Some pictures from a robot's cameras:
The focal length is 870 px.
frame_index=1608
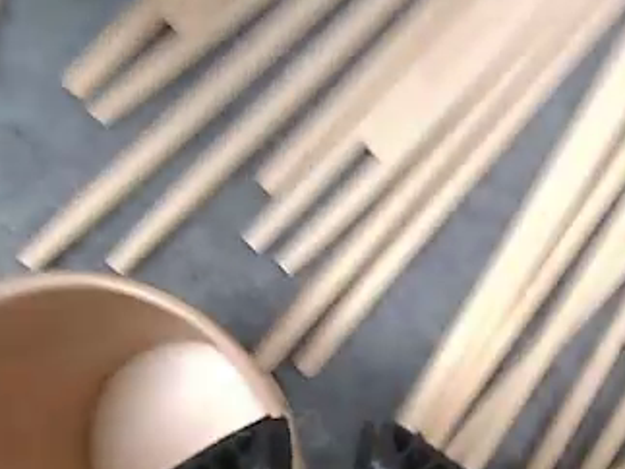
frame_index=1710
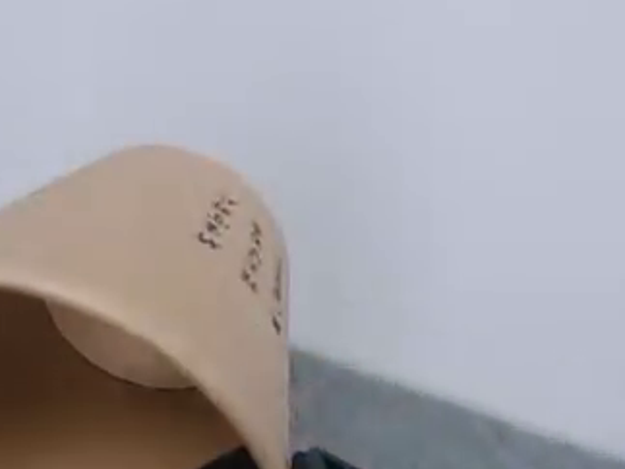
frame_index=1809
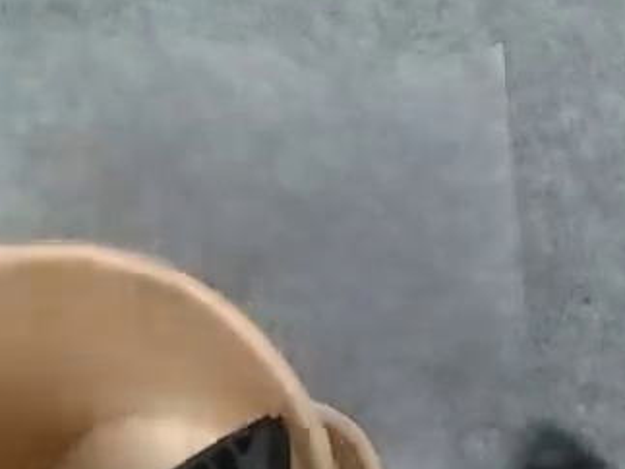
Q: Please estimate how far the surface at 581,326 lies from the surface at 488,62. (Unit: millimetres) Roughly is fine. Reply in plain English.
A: Close to 127 mm.
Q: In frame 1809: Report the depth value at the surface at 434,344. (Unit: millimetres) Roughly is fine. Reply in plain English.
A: The surface at 434,344 sits about 348 mm away.
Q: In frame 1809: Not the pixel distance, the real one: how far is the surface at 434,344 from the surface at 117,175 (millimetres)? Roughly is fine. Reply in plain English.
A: Just about 142 mm.
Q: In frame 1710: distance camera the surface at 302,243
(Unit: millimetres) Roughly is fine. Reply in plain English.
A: Maybe 514 mm.
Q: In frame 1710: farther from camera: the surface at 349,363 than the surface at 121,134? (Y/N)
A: Y
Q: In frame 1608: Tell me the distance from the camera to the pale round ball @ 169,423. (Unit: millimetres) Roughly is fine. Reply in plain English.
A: The camera is 230 mm from the pale round ball @ 169,423.
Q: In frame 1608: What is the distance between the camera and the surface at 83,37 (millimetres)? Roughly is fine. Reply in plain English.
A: Somewhere near 222 mm.
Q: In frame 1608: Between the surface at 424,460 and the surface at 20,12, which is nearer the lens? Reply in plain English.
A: The surface at 424,460, it seems.
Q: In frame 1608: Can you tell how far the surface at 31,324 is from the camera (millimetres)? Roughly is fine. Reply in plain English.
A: Roughly 171 mm.
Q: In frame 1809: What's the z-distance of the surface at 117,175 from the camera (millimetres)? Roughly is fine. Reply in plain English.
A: About 350 mm.
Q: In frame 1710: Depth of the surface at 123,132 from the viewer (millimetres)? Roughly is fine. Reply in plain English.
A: The depth is 472 mm.
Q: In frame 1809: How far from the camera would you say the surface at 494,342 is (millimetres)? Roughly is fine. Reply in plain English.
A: The surface at 494,342 sits about 352 mm away.
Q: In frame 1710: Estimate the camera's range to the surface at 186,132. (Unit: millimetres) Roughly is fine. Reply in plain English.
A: 470 mm, roughly.
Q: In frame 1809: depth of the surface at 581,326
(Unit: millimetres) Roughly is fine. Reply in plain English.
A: About 361 mm.
